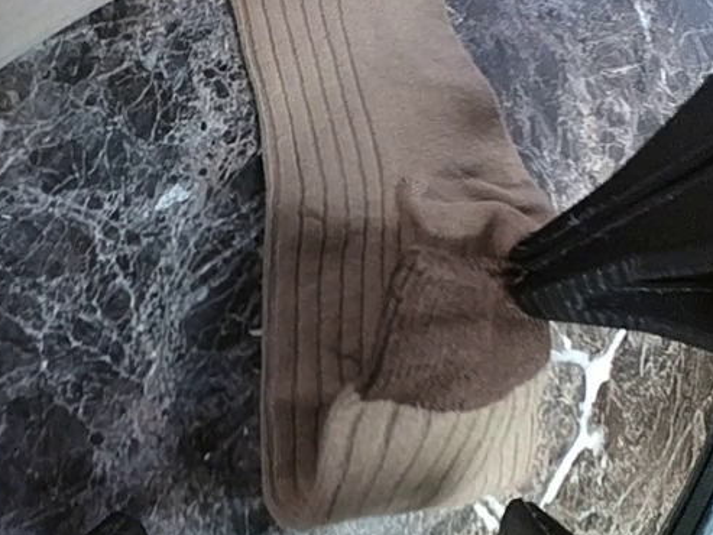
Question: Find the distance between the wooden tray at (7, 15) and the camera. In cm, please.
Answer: 8.2

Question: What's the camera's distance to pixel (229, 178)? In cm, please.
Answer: 12.3

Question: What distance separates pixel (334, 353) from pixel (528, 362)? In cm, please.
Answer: 4.9

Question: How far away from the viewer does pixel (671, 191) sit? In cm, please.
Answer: 8.5

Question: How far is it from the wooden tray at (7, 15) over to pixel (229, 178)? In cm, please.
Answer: 7.0

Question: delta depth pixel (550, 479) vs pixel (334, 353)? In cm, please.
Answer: 4.0

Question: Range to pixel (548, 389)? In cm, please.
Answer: 16.4

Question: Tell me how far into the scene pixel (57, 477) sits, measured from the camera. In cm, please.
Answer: 9.7

